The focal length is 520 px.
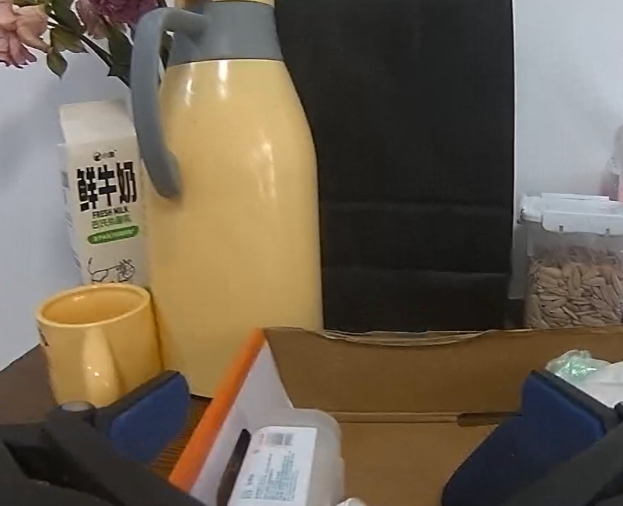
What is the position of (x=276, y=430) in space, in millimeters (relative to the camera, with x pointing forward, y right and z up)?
(234, -17, -82)

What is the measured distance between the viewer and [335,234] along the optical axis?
499 mm

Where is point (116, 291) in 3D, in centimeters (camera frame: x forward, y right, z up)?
(42.3, -16.6, -3.3)

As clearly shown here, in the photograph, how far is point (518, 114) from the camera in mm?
535

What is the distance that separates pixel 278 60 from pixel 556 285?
1.032 ft

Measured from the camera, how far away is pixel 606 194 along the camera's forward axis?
1.721 ft

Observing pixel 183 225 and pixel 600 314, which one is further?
pixel 600 314

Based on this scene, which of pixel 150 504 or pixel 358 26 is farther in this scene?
pixel 358 26

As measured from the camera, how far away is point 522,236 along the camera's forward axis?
1.605 feet

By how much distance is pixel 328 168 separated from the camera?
489 mm

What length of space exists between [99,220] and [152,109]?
0.196 m

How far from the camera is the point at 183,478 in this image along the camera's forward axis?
19.5cm

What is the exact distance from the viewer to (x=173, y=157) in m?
0.333

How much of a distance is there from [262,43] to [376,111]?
0.141m

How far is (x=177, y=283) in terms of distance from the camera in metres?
0.376

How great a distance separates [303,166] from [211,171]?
2.93 inches

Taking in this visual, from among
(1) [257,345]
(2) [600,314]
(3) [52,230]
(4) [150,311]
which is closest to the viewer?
(1) [257,345]

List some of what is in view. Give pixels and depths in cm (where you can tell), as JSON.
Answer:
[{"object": "open cardboard box", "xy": [472, 374], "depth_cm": 33.2}, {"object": "clear plastic container", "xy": [282, 468]}, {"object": "upright black paper bag", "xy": [409, 157], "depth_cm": 46.6}, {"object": "tall yellow thermos", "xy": [233, 206], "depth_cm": 35.8}, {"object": "yellow mug", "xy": [96, 346], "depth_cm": 32.9}, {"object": "milk carton", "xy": [103, 192], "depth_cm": 46.5}]
